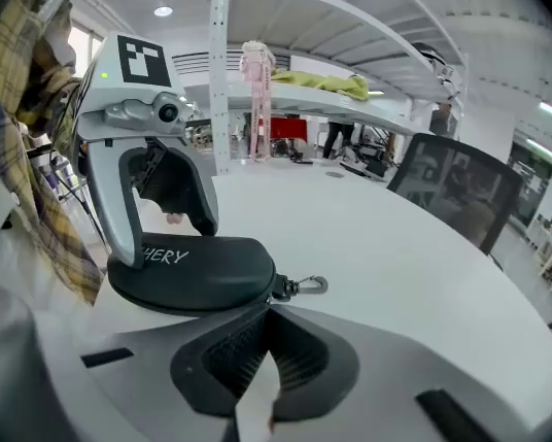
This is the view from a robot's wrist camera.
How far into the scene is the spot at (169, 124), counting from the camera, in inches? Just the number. 4.5
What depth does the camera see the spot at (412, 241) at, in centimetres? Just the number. 20.9
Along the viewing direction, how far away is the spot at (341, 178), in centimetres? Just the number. 44.4
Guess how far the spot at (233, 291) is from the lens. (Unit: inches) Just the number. 3.4
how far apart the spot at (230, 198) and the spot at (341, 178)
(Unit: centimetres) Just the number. 32.9
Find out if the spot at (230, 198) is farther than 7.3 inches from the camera yep
